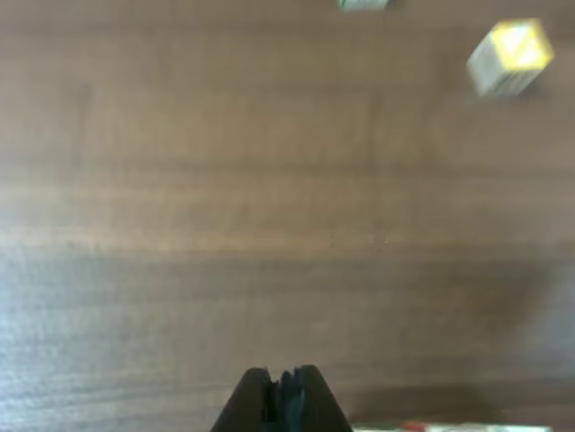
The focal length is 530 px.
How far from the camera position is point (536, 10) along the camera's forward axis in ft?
1.212

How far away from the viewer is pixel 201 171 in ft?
0.941

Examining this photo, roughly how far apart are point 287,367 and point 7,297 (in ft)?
0.452

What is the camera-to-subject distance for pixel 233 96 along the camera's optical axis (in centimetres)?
30.6

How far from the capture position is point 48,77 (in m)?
0.291

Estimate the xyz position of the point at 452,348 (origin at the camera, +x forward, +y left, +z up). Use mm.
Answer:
(277, -86, -69)

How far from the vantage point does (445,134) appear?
32.1 cm

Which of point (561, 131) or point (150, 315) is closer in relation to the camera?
point (150, 315)

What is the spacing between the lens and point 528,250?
0.304m

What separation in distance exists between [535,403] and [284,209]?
0.165 m

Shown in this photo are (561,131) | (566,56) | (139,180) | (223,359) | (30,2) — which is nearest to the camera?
(223,359)

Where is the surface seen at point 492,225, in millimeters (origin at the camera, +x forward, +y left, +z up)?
(305, -118, -6)

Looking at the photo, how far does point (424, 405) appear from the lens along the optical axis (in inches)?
10.39

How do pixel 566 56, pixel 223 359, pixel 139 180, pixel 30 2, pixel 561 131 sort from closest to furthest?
pixel 223 359 < pixel 139 180 < pixel 30 2 < pixel 561 131 < pixel 566 56

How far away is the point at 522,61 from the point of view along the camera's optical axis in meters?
0.314

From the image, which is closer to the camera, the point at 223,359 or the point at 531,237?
the point at 223,359

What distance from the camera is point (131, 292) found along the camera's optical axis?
0.852 ft

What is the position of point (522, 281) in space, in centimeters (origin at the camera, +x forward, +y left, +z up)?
(29.6, -13.1, -3.6)

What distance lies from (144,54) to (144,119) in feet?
0.141

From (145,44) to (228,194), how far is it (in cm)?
10.6

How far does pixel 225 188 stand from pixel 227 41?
96mm

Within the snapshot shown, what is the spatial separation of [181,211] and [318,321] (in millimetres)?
91
